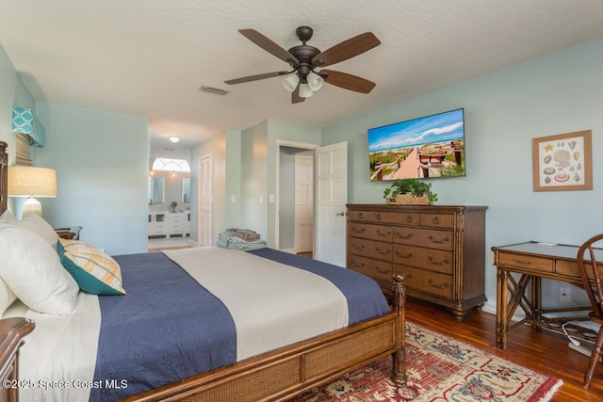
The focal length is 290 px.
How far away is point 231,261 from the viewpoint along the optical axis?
226cm

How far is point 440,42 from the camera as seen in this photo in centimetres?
238

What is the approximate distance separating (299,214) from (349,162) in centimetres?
206

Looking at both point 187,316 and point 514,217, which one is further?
point 514,217

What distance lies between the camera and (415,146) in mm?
3502

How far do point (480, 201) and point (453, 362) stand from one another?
1735 mm

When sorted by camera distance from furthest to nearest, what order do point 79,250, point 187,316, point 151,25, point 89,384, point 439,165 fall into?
point 439,165
point 151,25
point 79,250
point 187,316
point 89,384

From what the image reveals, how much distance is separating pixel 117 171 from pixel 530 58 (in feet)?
17.2

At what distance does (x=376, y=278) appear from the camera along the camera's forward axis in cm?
346

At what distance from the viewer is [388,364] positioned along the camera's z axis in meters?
2.02

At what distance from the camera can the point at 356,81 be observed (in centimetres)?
237

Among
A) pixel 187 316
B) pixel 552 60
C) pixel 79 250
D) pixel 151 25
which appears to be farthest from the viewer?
pixel 552 60

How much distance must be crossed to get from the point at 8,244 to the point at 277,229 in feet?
12.2

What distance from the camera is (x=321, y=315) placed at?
1.52m

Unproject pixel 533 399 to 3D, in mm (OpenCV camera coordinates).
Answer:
(1304, 1116, 1653)

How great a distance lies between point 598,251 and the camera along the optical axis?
2137 mm

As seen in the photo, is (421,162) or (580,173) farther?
(421,162)

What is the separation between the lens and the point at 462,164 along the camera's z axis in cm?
312

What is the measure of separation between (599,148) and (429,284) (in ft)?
5.82

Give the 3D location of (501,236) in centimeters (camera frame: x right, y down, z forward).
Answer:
(198, 35, 291)

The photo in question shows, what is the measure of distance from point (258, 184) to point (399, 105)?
250cm

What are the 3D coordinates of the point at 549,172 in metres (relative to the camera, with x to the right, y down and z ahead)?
(2.18, -0.25, 2.59)

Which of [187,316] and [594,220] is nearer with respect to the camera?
[187,316]
